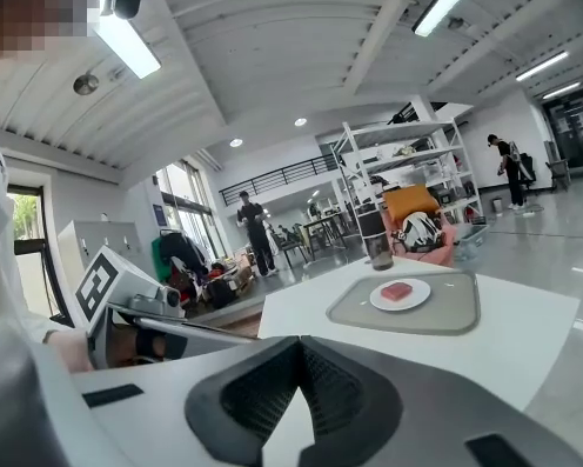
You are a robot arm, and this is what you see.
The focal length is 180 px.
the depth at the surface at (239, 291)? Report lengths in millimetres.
Depth: 2801 mm.
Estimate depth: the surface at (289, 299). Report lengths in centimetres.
Approximately 67.6 cm.
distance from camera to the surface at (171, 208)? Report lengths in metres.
Estimated at 4.145 m.
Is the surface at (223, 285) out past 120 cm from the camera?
yes
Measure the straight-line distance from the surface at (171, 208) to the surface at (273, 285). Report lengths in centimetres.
About 346.0 cm apart.
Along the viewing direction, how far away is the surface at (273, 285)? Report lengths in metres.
Depth: 2.801 m.
